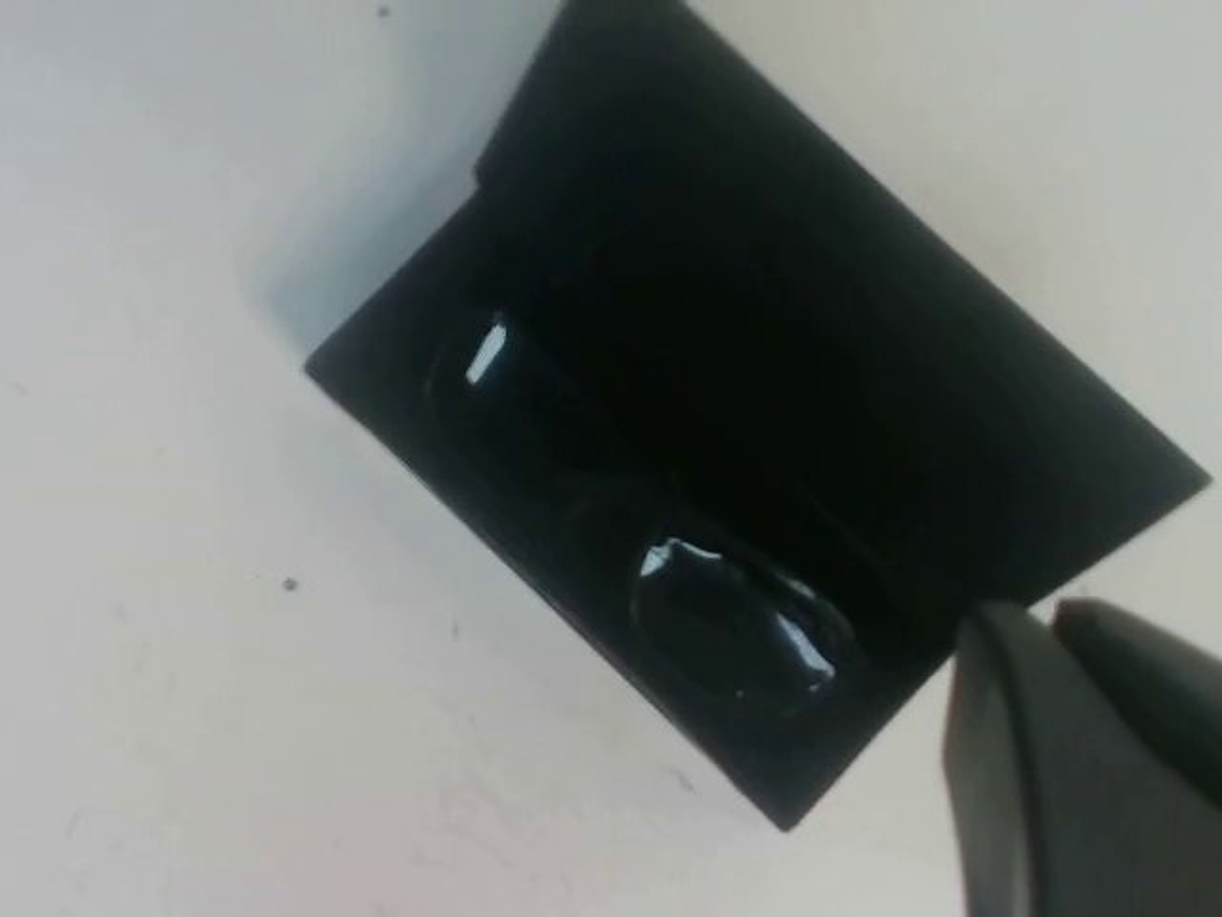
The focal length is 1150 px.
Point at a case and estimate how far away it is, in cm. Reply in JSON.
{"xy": [991, 402], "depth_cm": 27.1}
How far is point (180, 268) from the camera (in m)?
0.334
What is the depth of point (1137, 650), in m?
0.101
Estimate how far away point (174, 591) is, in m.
0.325
